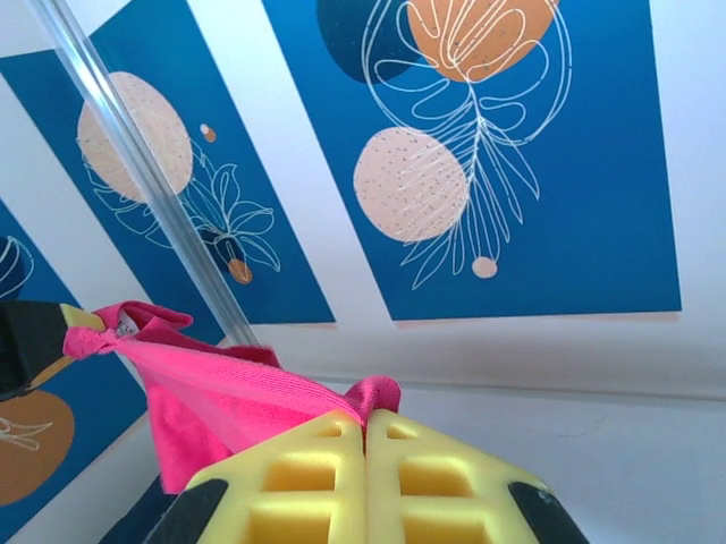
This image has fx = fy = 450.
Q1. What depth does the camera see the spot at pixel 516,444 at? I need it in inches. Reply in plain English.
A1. Looking through the camera, the spot at pixel 516,444 is about 24.1 inches away.

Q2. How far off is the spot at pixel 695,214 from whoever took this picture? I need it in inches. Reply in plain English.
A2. The camera is separated from the spot at pixel 695,214 by 18.8 inches.

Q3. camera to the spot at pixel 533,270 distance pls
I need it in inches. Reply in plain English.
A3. Seen from the camera, the spot at pixel 533,270 lies at a depth of 23.7 inches.

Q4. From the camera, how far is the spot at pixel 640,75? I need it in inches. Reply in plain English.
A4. Seen from the camera, the spot at pixel 640,75 lies at a depth of 17.2 inches.

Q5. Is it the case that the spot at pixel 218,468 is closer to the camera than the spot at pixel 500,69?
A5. Yes

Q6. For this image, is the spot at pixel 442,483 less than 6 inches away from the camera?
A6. Yes

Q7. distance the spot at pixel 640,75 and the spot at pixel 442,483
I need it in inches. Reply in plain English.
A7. The spot at pixel 442,483 lies at a distance from the spot at pixel 640,75 of about 19.9 inches.

